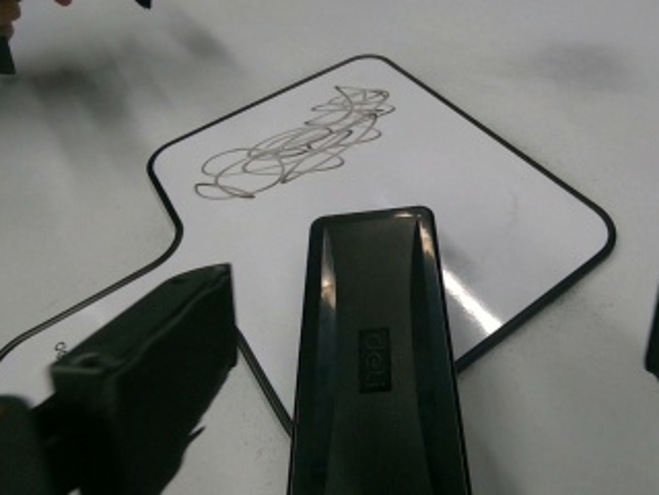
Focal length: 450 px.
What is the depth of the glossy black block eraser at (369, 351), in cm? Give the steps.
True size ≈ 4.8 cm
Edge pixels: (299, 351), (449, 351)
Apparent size = 449 - 299 = 150 px
Distance from the camera = focal length · true size / apparent size = 450 · 4.8 / 150 = 14.4 cm
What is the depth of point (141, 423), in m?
0.06
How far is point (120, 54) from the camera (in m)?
0.34
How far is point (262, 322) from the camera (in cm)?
18.3
